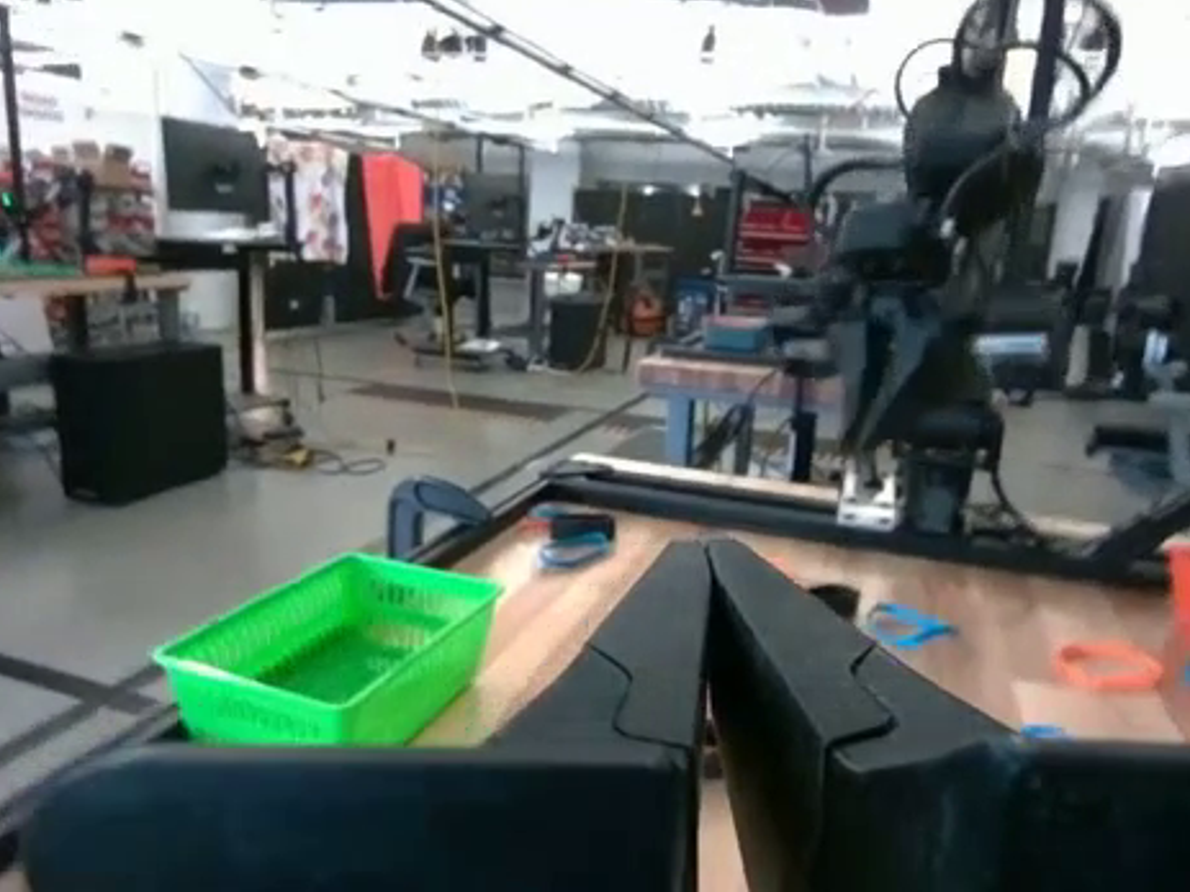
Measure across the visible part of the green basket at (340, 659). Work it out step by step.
Physical size ≈ 16.3 cm
Edge pixels: (155, 650), (481, 650)
Size in pixels = 481 − 155 = 326 px
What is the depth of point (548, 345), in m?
5.585
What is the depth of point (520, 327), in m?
5.795
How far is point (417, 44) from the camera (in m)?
4.888
